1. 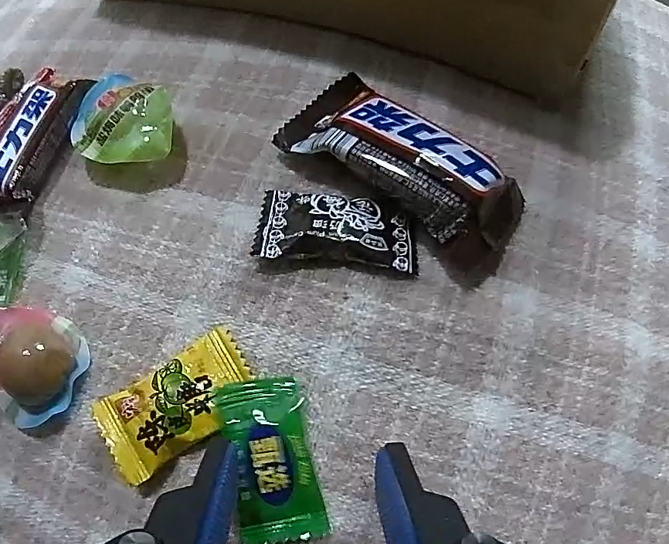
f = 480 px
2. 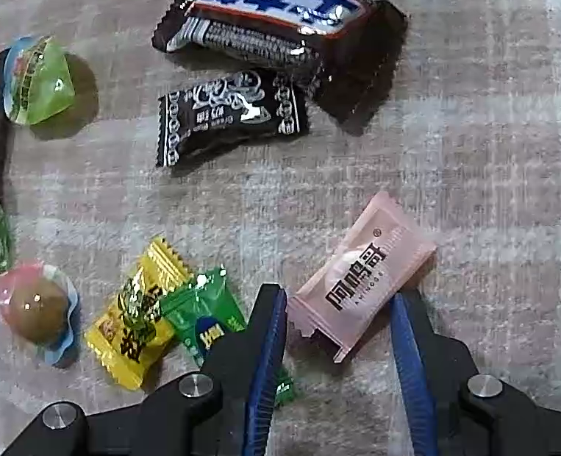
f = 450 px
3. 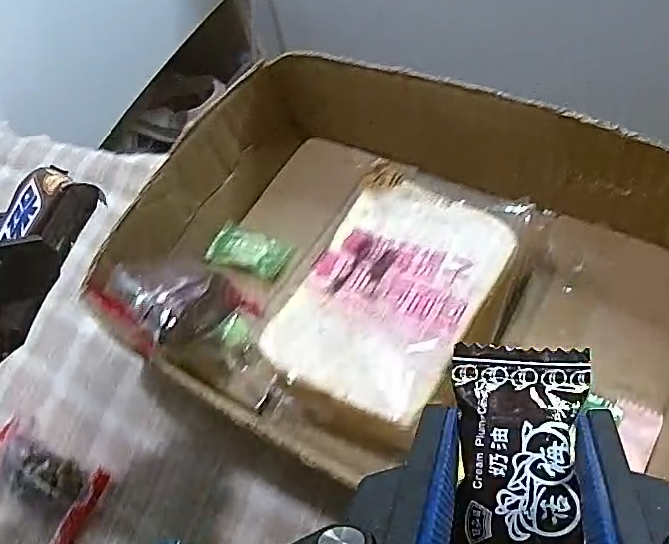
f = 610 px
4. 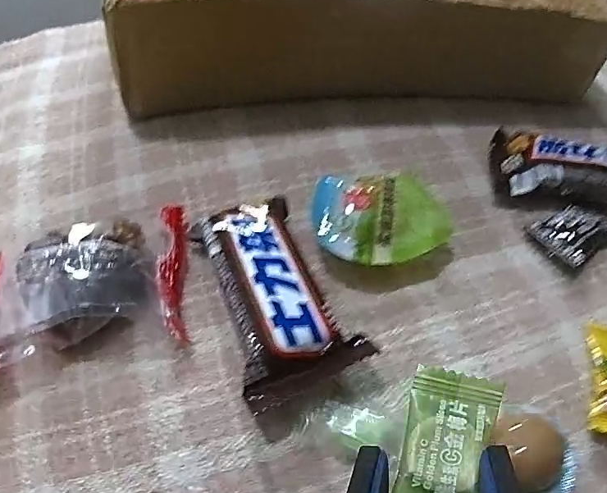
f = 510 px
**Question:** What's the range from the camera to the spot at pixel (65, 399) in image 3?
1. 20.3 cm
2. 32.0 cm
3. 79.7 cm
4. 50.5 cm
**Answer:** 2. 32.0 cm

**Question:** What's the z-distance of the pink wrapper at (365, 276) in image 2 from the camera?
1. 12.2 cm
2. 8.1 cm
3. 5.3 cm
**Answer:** 1. 12.2 cm

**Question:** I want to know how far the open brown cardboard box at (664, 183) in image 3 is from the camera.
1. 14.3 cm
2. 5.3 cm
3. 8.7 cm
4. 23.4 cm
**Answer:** 4. 23.4 cm

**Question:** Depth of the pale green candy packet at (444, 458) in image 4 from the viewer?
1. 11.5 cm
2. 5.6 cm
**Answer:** 1. 11.5 cm

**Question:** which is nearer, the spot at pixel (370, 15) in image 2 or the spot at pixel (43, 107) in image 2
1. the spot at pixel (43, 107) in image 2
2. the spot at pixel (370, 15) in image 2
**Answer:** 2. the spot at pixel (370, 15) in image 2

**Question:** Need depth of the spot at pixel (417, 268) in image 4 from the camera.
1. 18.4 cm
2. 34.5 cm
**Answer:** 1. 18.4 cm

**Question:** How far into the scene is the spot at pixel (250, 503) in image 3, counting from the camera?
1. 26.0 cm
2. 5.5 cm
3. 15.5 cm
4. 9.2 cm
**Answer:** 1. 26.0 cm

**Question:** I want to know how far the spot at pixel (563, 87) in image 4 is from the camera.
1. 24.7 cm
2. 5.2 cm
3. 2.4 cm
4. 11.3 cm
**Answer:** 1. 24.7 cm

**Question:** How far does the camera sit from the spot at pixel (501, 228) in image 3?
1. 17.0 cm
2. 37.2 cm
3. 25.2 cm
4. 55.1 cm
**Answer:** 3. 25.2 cm

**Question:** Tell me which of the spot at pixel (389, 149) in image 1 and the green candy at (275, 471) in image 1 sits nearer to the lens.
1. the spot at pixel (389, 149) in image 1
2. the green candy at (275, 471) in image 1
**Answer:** 2. the green candy at (275, 471) in image 1

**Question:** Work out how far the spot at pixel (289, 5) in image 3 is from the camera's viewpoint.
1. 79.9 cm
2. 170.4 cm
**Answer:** 1. 79.9 cm

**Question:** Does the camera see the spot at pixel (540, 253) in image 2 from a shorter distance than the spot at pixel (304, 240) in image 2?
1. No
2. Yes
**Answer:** 2. Yes

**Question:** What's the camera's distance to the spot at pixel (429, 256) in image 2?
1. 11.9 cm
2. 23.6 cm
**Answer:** 1. 11.9 cm

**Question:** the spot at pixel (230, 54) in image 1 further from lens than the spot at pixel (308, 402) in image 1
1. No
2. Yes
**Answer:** 2. Yes

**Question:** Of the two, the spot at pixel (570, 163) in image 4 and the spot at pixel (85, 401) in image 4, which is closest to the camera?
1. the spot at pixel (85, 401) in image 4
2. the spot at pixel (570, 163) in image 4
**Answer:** 1. the spot at pixel (85, 401) in image 4

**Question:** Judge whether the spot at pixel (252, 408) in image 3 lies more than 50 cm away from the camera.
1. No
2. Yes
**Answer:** 1. No

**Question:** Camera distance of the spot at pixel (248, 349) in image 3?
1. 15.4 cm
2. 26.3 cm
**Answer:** 2. 26.3 cm

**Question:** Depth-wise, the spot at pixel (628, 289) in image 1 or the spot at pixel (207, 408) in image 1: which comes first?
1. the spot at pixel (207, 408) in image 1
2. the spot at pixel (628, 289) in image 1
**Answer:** 1. the spot at pixel (207, 408) in image 1

